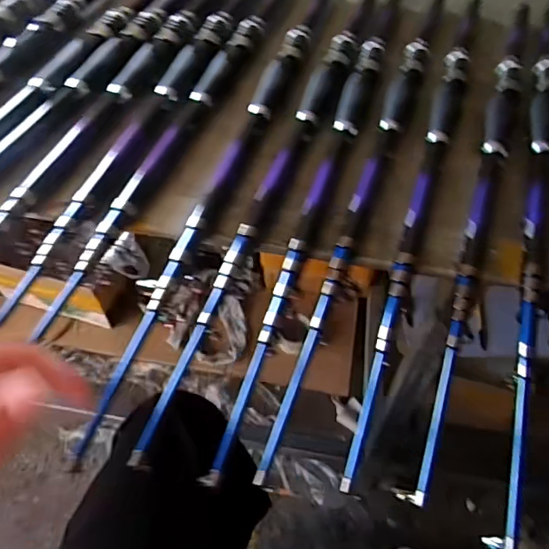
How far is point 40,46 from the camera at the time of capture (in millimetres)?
588

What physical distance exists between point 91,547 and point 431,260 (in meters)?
0.416

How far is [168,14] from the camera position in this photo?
61.7cm

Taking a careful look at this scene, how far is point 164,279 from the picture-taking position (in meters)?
0.390

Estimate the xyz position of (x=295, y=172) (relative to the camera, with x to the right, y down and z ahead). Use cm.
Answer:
(2.1, -9.9, 47.7)

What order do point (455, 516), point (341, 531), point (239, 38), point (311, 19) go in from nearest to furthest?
point (239, 38)
point (311, 19)
point (455, 516)
point (341, 531)

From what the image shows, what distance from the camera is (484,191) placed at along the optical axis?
44.7cm

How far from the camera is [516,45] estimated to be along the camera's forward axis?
59.7cm

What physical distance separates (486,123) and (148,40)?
0.394 m

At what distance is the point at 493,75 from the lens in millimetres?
559

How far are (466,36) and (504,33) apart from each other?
48 millimetres

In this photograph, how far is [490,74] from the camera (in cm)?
56.2

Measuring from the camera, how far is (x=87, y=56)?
55.6 centimetres

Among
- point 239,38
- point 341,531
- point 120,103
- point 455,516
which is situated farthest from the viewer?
point 341,531

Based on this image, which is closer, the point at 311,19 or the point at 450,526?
the point at 311,19

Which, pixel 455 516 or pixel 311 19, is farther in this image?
pixel 455 516

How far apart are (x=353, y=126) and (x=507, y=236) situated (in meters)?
0.187

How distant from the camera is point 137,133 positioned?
0.491 meters

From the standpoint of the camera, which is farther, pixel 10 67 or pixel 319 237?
pixel 10 67

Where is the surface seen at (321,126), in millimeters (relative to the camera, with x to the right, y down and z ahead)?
(48, -151, 500)

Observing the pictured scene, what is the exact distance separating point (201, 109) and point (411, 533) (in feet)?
2.869

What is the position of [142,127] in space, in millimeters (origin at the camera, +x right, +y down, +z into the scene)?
(-132, -147, 498)

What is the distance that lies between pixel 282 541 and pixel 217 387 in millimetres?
333
